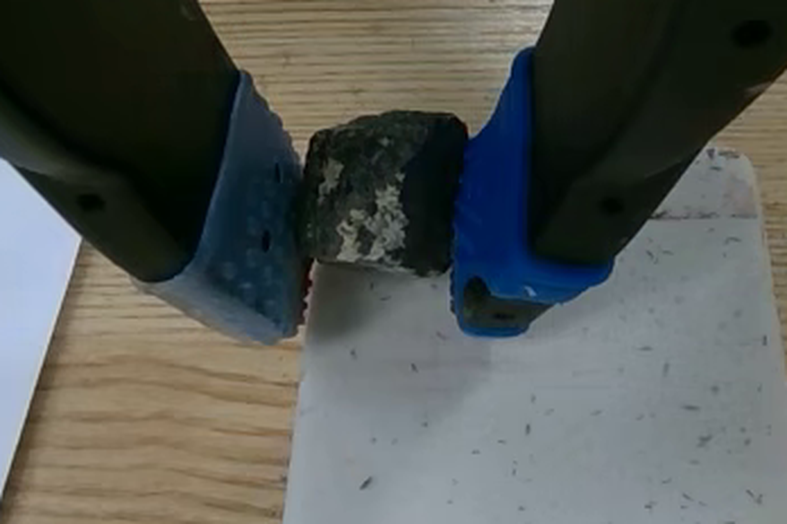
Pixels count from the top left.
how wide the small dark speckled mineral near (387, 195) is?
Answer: around 0.022 m
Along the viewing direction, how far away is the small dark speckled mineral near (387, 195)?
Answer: around 0.125 m
